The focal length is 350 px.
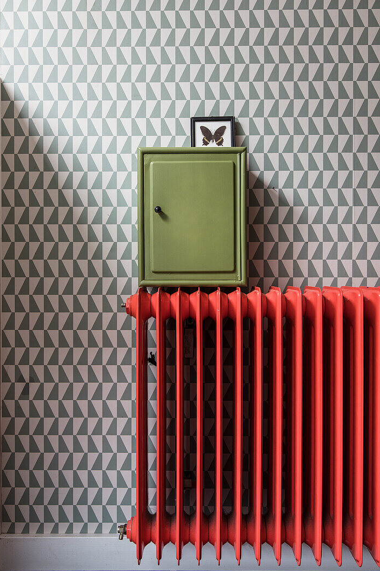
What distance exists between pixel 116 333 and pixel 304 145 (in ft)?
2.73

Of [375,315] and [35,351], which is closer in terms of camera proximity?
[375,315]

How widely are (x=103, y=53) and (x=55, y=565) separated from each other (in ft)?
5.22

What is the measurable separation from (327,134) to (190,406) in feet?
3.13

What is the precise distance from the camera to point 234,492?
1080 millimetres

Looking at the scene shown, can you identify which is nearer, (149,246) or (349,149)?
(149,246)

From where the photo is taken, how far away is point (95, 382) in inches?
43.3

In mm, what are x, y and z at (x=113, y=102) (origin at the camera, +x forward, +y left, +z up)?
(1089, 239, 572)

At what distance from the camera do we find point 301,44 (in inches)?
42.7

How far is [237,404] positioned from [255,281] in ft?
1.30

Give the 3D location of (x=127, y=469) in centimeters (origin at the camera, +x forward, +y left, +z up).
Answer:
(109, 20, -58)

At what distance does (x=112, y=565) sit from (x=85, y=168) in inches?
48.4

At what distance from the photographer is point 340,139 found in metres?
1.09

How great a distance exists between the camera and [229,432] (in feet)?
3.57

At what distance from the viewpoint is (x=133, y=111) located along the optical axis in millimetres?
1089

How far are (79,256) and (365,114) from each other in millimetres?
1000

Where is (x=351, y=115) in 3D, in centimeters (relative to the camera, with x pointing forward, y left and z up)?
(109, -50, 53)

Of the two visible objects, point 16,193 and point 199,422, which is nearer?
point 199,422

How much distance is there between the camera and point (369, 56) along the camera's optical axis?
1.09 meters

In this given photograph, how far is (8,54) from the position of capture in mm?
1095

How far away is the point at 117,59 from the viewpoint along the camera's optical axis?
1.08 m
